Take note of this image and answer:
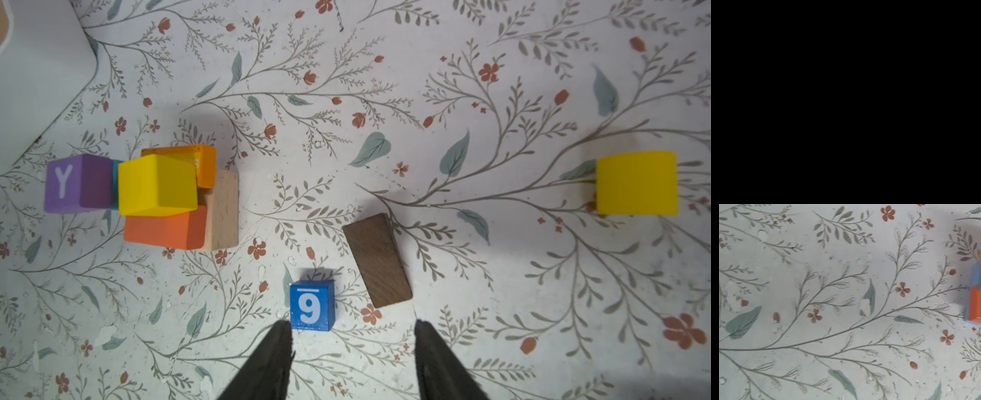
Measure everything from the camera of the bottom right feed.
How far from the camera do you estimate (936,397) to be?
0.236 metres

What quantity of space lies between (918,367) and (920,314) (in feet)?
0.156

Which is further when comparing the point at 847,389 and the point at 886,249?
the point at 886,249

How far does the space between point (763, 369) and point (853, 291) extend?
0.318ft

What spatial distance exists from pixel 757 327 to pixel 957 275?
197mm

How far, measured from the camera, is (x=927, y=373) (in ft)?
0.787

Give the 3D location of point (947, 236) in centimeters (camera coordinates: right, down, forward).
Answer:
(10.7, -6.7, 26.4)

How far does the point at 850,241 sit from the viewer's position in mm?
263

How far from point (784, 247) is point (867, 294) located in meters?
0.090

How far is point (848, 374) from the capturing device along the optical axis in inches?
9.50

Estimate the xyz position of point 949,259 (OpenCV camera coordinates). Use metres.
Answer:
(0.107, -0.043, 0.259)

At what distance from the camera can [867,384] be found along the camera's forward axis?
9.43 inches

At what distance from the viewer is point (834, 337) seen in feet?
0.811

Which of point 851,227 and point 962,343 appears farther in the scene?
point 851,227

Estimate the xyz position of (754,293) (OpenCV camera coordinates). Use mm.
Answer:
(-82, -9, 255)

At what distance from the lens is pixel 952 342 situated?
245 millimetres

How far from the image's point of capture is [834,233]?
26.4 cm

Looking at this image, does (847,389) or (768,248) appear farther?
(768,248)

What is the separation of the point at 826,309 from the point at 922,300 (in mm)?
93

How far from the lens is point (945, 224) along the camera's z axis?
0.266 metres

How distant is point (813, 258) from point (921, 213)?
0.122m
